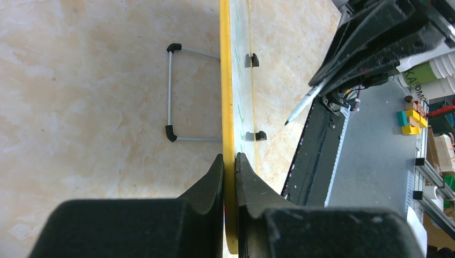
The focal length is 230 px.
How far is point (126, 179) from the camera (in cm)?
30.8
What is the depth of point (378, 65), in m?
0.230
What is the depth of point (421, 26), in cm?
18.6
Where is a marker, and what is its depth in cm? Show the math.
Location: (307, 99)
Edge pixels: (286, 120), (328, 78)
Apparent span = √((328 - 286)² + (120 - 78)²) = 59 px
Physical span ≈ 6.9 cm
Distance = focal length · physical span / apparent span = 230 · 6.9 / 59 = 26.9 cm
